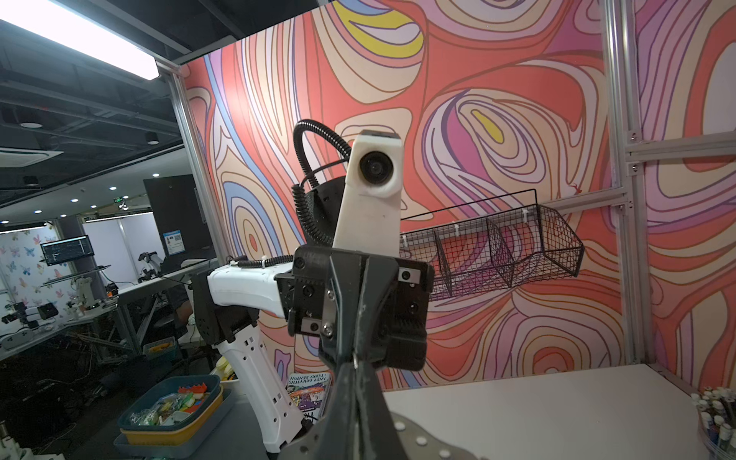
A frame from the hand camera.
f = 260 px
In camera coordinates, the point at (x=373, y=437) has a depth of 6.2 centimeters.
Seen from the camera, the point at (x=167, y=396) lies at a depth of 74.4 centimeters.
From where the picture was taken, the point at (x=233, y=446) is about 63.6 centimeters away.
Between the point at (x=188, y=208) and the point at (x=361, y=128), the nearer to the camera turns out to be the point at (x=361, y=128).
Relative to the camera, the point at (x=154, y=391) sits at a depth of 75.4 centimeters.
